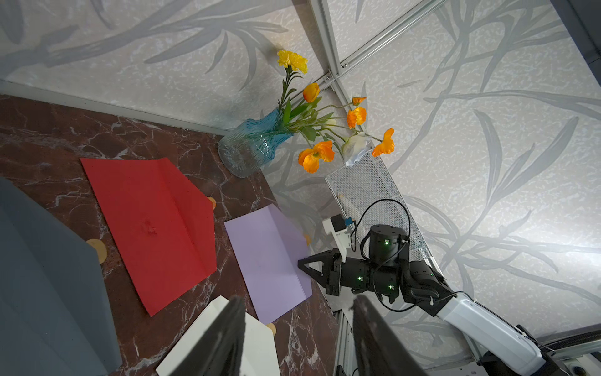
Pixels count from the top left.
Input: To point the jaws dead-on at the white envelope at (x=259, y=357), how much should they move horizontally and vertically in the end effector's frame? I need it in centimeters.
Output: Move 7.3 centimeters left and 35.3 centimeters down.
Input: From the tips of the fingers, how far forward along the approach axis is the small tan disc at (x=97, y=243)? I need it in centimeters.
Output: Still 10.2 centimeters.
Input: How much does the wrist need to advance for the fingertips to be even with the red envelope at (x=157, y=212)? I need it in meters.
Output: Still 0.231 meters.
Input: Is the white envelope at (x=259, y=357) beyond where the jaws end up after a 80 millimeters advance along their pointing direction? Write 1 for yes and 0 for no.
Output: 1
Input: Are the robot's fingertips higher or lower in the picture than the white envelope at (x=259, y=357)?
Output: In the picture, the robot's fingertips appear higher than the white envelope at (x=259, y=357).
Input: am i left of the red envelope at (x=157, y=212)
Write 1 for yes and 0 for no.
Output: 0
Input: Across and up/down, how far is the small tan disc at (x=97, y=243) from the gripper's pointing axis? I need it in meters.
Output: Move the gripper 0.202 meters left and 0.054 meters down.
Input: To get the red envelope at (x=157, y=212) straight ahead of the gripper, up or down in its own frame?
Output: To aim directly at the red envelope at (x=157, y=212), the end effector must shift, in its own frame, down.
